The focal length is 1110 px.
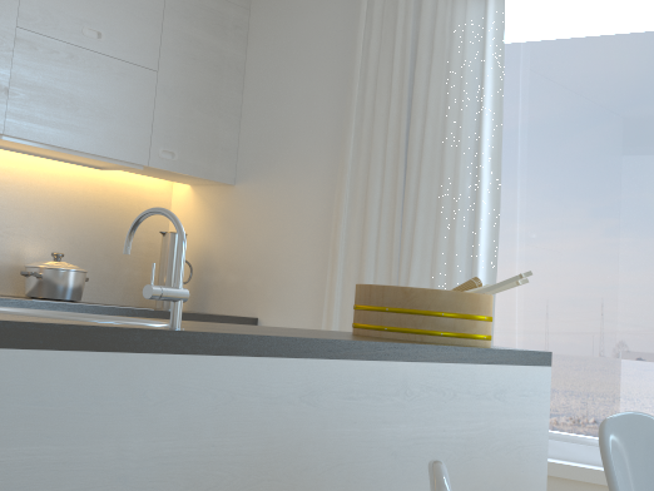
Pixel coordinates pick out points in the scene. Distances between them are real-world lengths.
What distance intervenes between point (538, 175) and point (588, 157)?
0.21 metres

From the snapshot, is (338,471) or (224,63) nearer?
(338,471)

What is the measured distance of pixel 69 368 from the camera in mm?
1682

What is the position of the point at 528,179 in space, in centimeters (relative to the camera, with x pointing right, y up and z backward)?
(79, 26, -449)

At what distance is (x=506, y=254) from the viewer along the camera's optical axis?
451 cm

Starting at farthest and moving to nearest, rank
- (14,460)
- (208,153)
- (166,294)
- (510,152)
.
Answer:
(208,153) → (510,152) → (166,294) → (14,460)

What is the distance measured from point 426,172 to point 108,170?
1.49 metres

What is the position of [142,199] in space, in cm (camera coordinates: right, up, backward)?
(-88, 21, -523)

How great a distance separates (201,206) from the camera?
5295mm

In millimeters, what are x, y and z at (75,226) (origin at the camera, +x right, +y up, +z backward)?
(-1116, 82, -4877)

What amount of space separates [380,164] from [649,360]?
1286 millimetres

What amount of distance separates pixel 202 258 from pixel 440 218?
132cm

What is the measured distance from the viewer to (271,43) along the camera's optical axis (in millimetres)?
5149

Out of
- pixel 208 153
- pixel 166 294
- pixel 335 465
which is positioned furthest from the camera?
pixel 208 153

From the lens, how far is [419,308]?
9.71 ft

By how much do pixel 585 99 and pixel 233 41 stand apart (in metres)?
1.67

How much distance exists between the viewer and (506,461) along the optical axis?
2.96 m

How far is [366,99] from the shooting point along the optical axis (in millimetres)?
4749

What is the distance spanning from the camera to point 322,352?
7.38 ft

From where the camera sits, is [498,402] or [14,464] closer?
[14,464]

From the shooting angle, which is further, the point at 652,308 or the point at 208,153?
the point at 208,153

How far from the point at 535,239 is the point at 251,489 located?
2604 mm

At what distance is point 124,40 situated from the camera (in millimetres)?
4539
